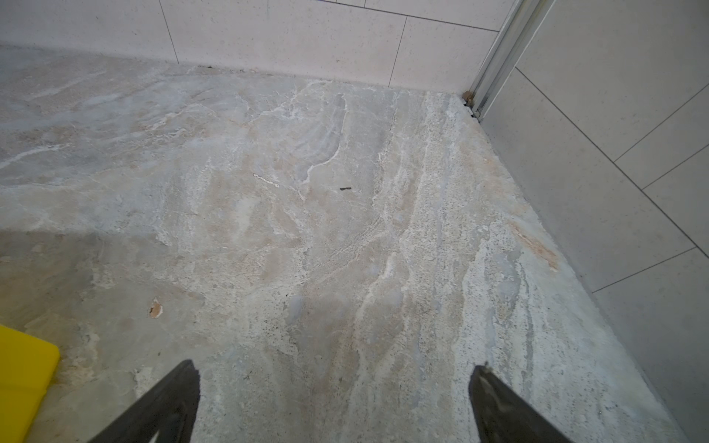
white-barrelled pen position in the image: Not in view.
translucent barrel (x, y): Not found.
